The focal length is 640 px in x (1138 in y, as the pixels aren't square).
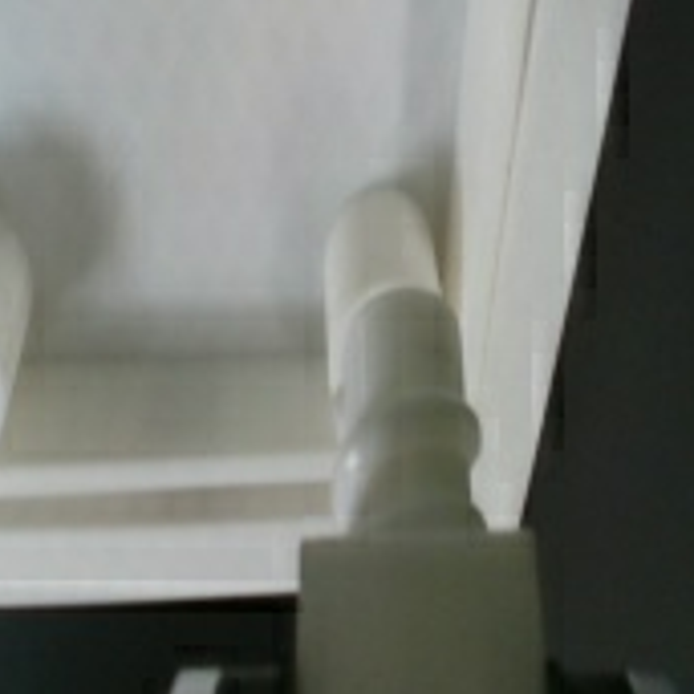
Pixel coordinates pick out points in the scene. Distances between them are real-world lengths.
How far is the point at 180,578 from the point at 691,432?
0.604 feet

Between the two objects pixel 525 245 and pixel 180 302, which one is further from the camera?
pixel 180 302

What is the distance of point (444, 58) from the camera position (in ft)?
0.56

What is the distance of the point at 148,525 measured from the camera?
0.621 feet

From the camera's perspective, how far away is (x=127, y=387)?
194 millimetres

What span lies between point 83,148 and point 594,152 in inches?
5.11

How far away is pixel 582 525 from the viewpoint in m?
0.25

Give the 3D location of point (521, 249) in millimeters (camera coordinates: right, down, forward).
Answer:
(44, -14, 160)

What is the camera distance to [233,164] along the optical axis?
178 mm

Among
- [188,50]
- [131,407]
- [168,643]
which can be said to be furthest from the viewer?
[168,643]

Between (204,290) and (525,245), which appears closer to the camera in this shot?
(525,245)

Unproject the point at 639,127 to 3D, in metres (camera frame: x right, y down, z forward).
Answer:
(0.084, -0.035, 0.183)

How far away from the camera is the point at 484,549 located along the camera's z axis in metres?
0.08

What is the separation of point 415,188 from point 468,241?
20mm

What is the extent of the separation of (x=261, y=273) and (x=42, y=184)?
0.06 metres

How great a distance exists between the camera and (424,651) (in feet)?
0.27

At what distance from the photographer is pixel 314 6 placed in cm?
16.2

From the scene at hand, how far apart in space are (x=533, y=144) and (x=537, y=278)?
23mm

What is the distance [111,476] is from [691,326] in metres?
0.19

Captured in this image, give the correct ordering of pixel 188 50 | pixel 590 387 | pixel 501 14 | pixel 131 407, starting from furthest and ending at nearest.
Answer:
pixel 590 387 → pixel 131 407 → pixel 188 50 → pixel 501 14

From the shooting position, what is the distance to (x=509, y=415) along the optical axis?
18.2cm

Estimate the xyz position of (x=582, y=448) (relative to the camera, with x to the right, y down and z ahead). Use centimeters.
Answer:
(8.7, 2.1, 23.3)
